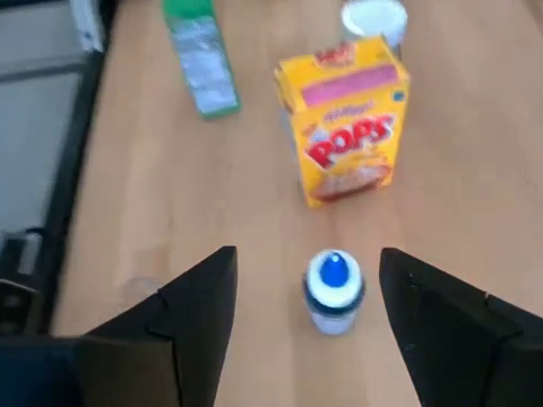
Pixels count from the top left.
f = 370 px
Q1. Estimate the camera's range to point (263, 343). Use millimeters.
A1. 267 mm from the camera.

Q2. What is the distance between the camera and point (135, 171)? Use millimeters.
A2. 355 mm or so.

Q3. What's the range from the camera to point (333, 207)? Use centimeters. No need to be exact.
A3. It's roughly 31 cm from the lens.

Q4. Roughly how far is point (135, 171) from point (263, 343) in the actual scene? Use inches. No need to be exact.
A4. About 8 in, straight-line.

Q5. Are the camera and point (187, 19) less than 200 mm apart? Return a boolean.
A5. False

